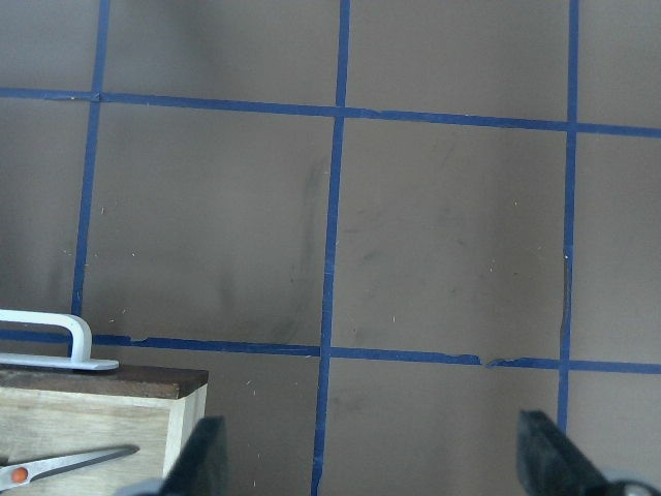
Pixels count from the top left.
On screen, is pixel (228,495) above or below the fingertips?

below

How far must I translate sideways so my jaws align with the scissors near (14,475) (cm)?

left: 23.8 cm

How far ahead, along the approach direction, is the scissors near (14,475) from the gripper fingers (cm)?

16.2 cm

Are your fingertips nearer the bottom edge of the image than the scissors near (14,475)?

no

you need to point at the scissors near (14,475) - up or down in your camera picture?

down

